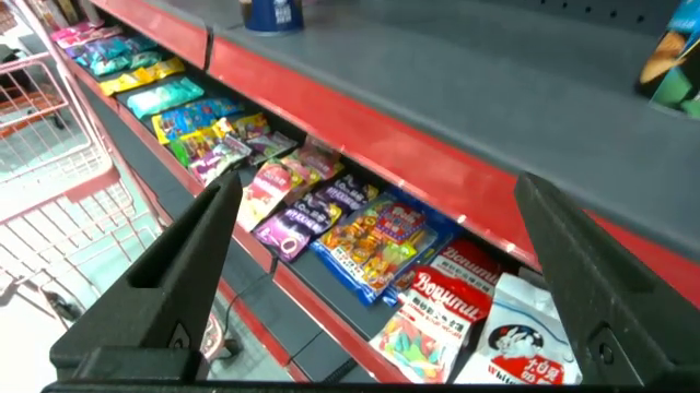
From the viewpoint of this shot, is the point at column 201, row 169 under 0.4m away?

no

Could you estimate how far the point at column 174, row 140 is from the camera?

0.940m

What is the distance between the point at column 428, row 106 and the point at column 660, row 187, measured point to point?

0.141m

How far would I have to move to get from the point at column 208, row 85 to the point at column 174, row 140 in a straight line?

0.323m

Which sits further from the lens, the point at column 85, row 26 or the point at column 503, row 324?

the point at column 85, row 26

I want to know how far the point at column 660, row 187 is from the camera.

0.194m

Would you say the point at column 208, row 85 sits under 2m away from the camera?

yes

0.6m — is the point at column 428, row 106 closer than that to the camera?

yes

